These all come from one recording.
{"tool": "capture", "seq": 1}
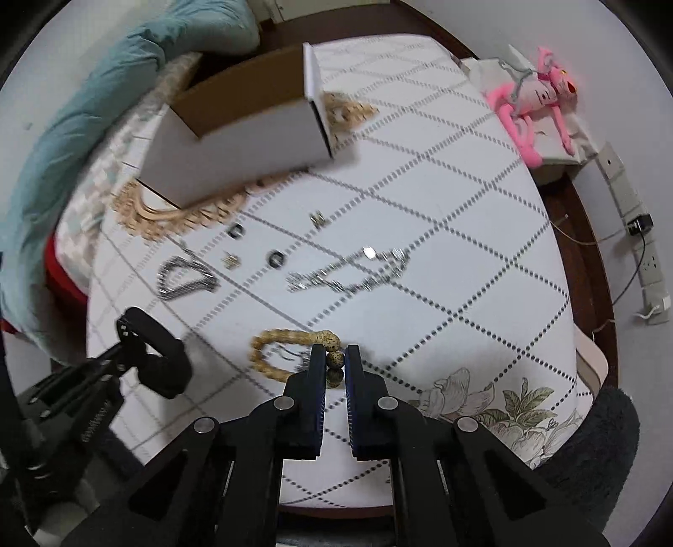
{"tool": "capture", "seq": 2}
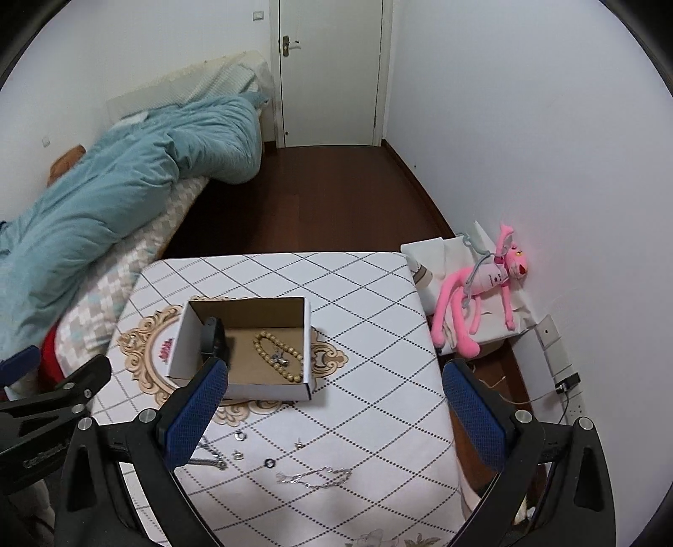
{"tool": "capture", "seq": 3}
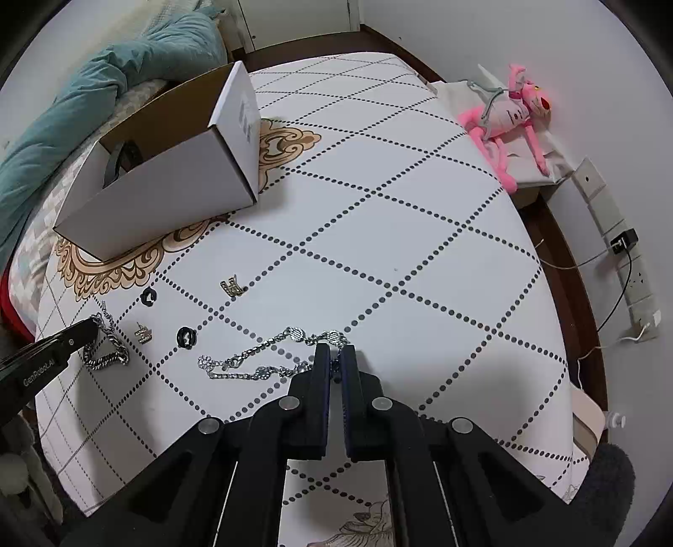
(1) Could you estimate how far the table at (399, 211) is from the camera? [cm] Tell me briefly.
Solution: 15.6 centimetres from the camera.
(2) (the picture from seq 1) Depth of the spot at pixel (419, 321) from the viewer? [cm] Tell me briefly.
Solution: Roughly 17.5 centimetres from the viewpoint.
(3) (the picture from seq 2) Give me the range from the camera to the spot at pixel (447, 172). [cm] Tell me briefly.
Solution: Close to 110.3 centimetres.
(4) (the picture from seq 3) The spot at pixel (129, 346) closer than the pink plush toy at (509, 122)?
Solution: Yes.
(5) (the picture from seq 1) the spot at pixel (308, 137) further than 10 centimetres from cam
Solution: Yes.
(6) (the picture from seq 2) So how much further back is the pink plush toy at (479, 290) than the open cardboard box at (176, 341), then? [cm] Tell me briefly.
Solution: About 44.3 centimetres.
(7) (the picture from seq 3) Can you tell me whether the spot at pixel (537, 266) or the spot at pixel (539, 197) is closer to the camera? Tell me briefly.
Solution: The spot at pixel (537, 266).
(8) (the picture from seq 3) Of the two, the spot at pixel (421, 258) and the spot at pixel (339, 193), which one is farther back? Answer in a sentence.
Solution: My answer is the spot at pixel (339, 193).
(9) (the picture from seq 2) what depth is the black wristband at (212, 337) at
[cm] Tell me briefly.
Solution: Somewhere near 31.6 centimetres.
